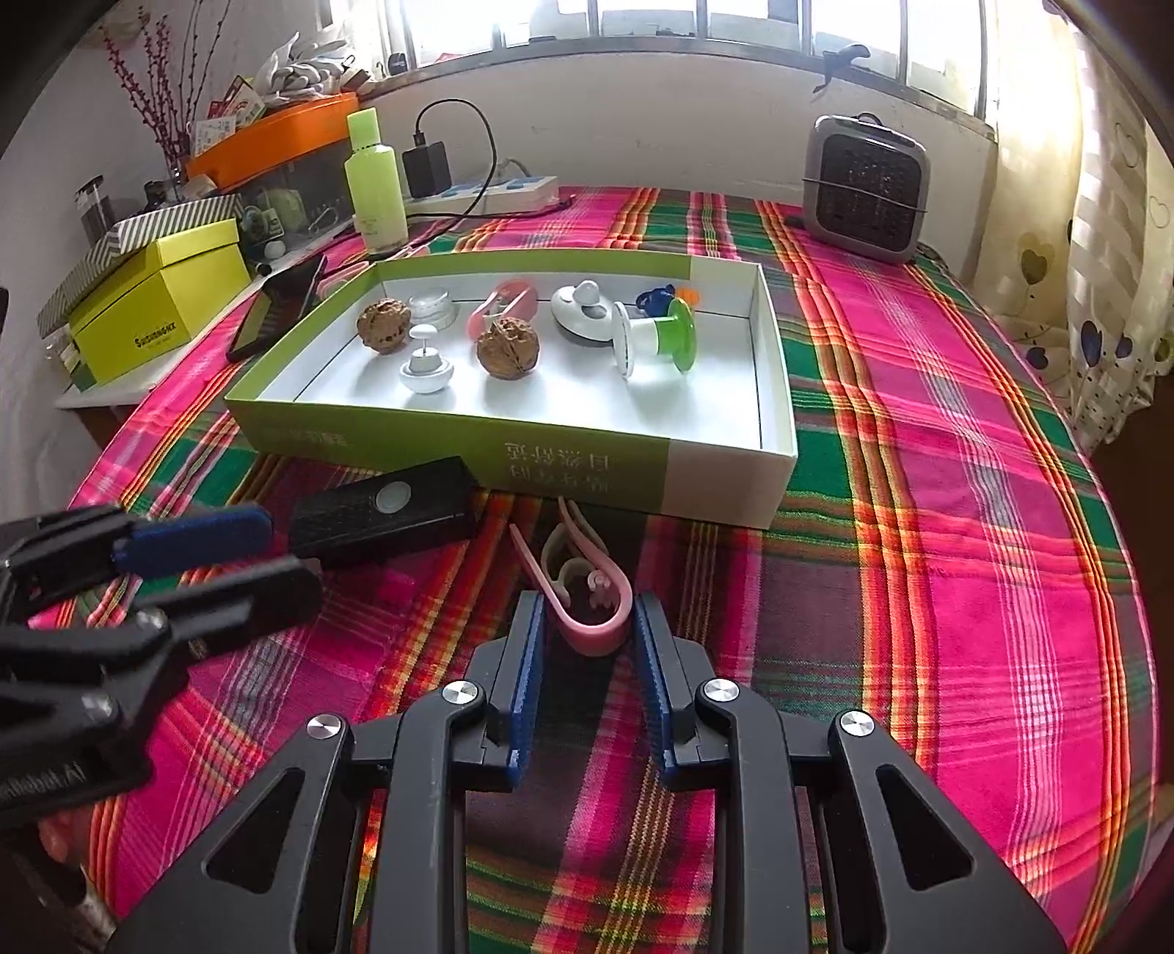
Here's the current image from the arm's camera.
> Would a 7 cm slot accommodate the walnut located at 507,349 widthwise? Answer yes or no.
yes
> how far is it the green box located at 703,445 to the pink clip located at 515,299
15.0 cm
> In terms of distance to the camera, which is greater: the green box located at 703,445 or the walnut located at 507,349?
the walnut
